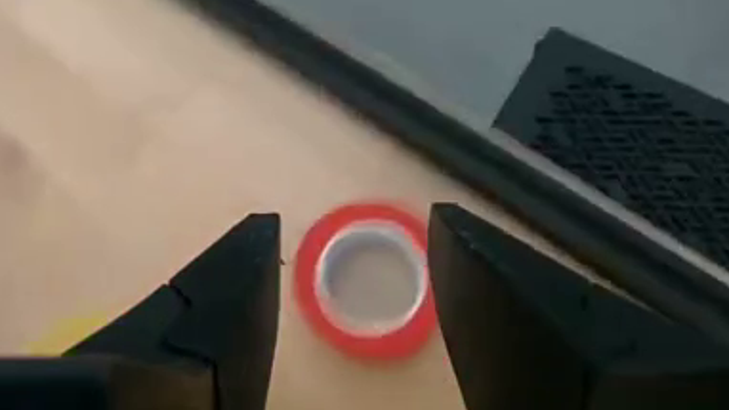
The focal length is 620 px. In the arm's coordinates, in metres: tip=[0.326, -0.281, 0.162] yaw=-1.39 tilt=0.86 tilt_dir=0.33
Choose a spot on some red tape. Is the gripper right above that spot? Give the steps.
Red tape: pixel (394, 346)
Where the gripper would land: (383, 341)
Offset right in the picture ~ 0.004 m
Offset up in the picture ~ -0.002 m
Picture right, in the arm's axes = (cos(yaw), sin(yaw)) = (cos(-1.39), sin(-1.39)) = (0.180, -0.984)
Picture up, in the arm's axes = (-sin(yaw), cos(yaw)) = (0.984, 0.180)
Move = offset right * picture right + offset up * picture up = 0.004 * (0.180, -0.984) + (-0.002) * (0.984, 0.180) = (-0.001, -0.004) m
Goal = tip + move = (0.326, -0.281) + (-0.001, -0.004) = (0.325, -0.285) m
Length of the move = sqrt((-0.001)**2 + (-0.004)**2) = 0.004 m
Lined up (within 0.02 m)? 0.004 < 0.02, so yes
